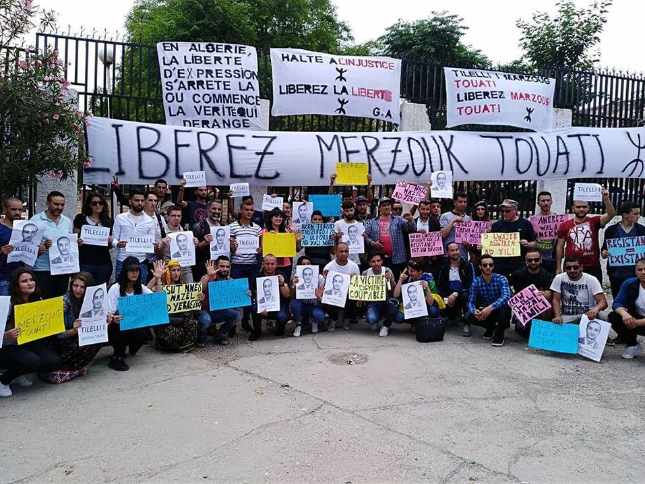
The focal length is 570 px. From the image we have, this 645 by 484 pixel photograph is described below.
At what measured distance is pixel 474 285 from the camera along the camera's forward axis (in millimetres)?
6954

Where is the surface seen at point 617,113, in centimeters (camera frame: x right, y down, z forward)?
(553, -241, 1068)

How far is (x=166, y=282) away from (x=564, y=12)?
16018mm

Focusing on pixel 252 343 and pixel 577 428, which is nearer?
pixel 577 428

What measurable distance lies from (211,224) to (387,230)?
7.57 ft

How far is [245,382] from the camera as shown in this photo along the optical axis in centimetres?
529

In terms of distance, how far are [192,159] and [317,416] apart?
449 centimetres

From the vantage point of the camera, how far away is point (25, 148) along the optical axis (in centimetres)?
601

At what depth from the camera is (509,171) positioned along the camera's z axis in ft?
30.6

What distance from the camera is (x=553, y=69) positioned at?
398 inches

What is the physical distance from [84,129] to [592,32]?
15.4 meters

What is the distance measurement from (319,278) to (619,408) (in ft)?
11.7

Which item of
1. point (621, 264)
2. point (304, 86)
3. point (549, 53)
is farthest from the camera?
point (549, 53)

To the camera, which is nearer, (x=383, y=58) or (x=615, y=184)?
(x=383, y=58)

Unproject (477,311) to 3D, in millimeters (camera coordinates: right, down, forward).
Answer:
(1834, 817, 6728)

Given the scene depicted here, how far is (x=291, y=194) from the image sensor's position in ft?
28.8

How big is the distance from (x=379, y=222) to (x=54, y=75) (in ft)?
13.9

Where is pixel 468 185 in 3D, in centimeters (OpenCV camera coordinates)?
(247, -95, 963)

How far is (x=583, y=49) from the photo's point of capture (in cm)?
1690

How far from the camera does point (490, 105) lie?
934cm

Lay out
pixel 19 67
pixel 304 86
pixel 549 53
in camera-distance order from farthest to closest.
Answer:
pixel 549 53 → pixel 304 86 → pixel 19 67

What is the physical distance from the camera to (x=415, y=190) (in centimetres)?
790

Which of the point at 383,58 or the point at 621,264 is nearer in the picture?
the point at 621,264
